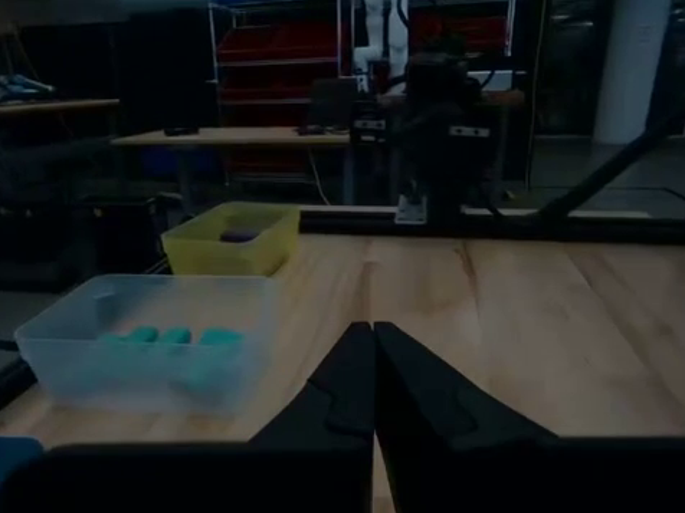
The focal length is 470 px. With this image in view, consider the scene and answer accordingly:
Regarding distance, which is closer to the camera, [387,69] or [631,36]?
[387,69]

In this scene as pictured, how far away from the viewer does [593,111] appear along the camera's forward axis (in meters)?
5.05

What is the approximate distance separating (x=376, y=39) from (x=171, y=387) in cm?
261.6

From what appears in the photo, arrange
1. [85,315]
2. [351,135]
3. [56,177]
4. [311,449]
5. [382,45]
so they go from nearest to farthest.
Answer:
[311,449] → [85,315] → [351,135] → [382,45] → [56,177]

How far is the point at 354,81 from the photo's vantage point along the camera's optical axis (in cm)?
283.7

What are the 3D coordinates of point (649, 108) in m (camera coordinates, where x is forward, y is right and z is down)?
(4.948, 3.223, -1.556)

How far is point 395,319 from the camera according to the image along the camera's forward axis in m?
0.51

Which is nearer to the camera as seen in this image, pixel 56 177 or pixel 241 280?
pixel 241 280

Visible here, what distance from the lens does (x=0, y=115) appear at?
303.7 centimetres

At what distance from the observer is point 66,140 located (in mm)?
3526

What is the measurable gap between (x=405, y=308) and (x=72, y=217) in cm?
254.3

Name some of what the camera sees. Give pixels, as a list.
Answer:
- clear bin (141, 351)

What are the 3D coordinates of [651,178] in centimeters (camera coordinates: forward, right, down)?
(420.3, 275.3, -69.3)

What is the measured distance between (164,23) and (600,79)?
433.8 centimetres

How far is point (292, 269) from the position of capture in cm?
64.8

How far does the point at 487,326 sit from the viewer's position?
485 mm

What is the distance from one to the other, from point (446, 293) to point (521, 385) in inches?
7.21

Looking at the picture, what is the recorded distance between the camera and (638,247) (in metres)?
0.70
